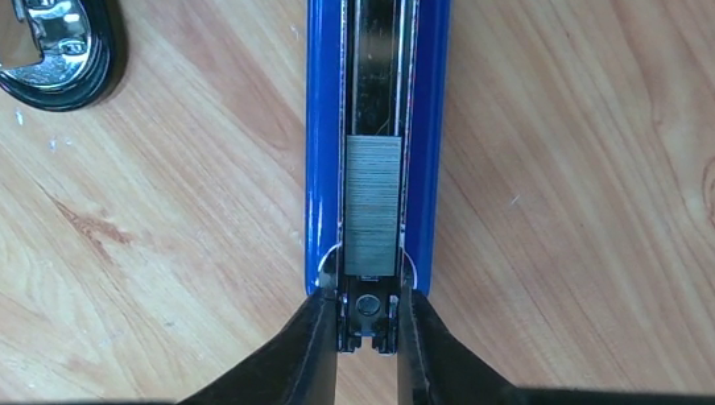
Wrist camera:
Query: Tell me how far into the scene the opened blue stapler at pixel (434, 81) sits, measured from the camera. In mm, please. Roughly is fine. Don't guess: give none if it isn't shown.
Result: Approximately 141mm.
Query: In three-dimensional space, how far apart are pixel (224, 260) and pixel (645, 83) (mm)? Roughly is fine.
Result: I'd say 127mm.
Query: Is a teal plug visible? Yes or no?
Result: No
